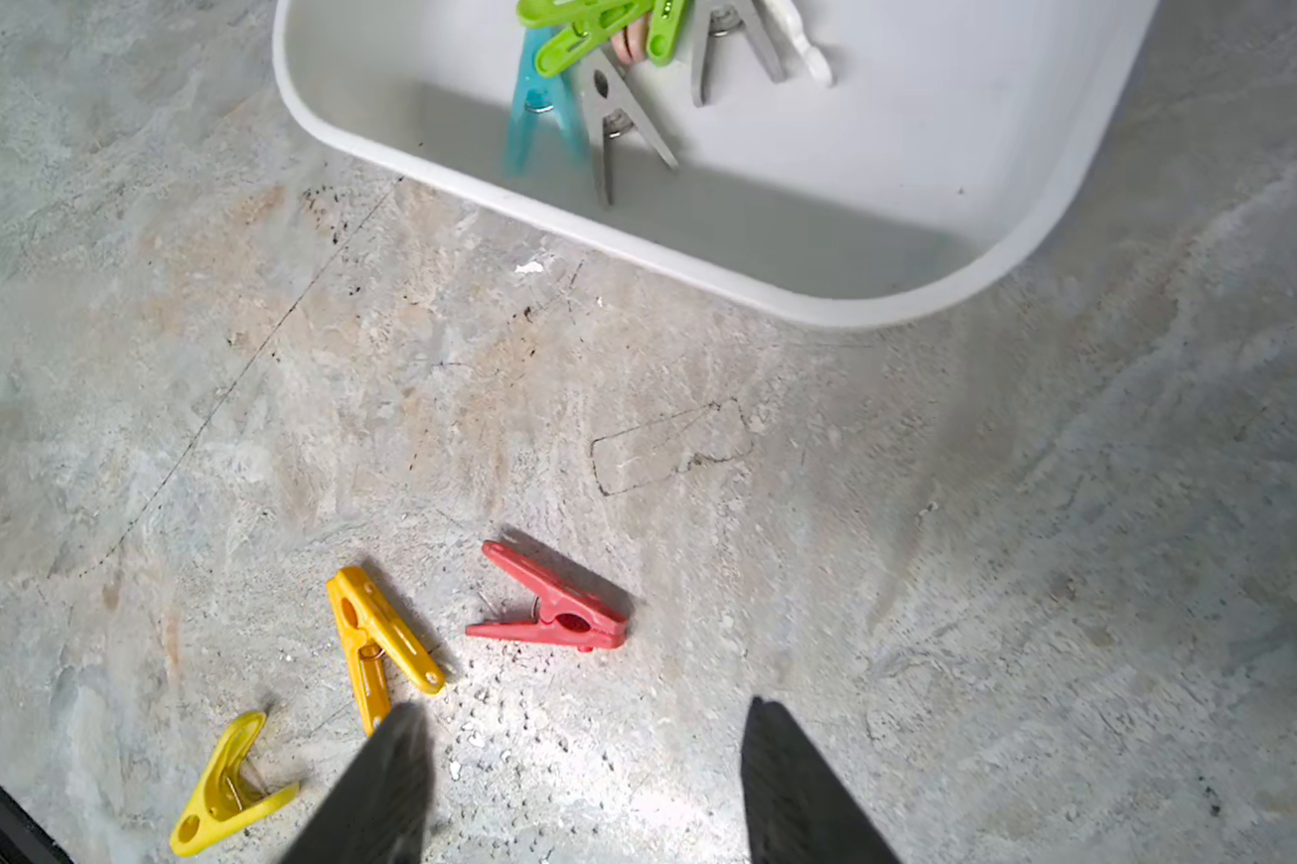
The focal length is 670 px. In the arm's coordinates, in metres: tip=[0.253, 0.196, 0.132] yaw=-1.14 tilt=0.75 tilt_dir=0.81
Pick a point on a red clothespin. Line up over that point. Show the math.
Red clothespin: pixel (577, 622)
Where the gripper would land: (704, 620)
Error right in the picture ≈ -0.041 m
Error up in the picture ≈ -0.002 m
Picture right, in the arm's axes = (cos(yaw), sin(yaw)) = (cos(-1.14), sin(-1.14)) = (0.418, -0.909)
Picture up, in the arm's axes = (-sin(yaw), cos(yaw)) = (0.909, 0.418)
Move = error right × picture right + error up × picture up = -0.041 × (0.418, -0.909) + (-0.002) × (0.909, 0.418) = (-0.019, 0.036) m
Goal = tip + move = (0.253, 0.196) + (-0.019, 0.036) = (0.234, 0.232) m
Length of the move = √((-0.019)² + 0.036²) = 0.041 m
Lined up already (within 0.02 m)? 0.041 ≥ 0.02, so no
